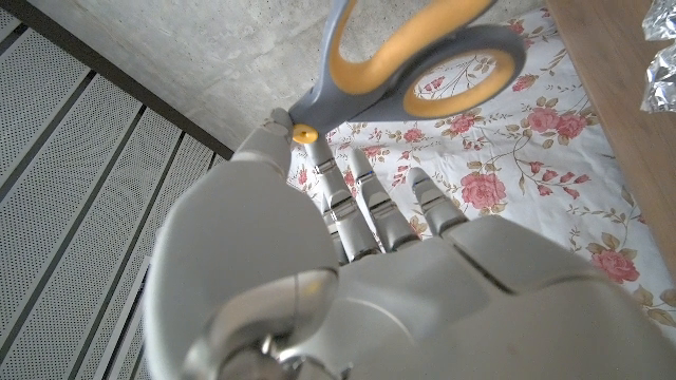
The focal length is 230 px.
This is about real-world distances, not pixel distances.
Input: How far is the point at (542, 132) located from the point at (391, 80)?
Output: approximately 23.3 inches
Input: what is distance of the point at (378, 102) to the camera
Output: approximately 4.4 inches
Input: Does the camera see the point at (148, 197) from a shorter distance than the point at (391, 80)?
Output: nope
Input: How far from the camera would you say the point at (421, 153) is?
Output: approximately 24.4 inches
